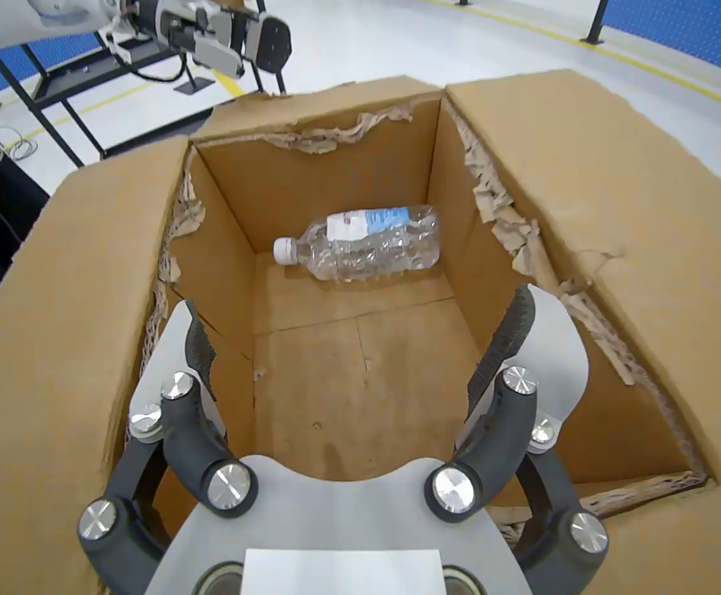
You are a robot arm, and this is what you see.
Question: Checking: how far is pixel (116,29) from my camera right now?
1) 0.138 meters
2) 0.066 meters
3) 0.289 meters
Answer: 3) 0.289 meters

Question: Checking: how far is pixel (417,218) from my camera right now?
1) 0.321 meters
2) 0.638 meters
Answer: 1) 0.321 meters

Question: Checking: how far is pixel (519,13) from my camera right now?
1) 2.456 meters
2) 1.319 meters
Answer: 1) 2.456 meters

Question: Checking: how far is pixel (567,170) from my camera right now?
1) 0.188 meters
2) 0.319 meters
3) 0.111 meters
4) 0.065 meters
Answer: 1) 0.188 meters

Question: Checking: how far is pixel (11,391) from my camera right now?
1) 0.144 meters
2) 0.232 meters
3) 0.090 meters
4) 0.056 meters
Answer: 1) 0.144 meters

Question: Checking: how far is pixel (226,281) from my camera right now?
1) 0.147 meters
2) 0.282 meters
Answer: 2) 0.282 meters

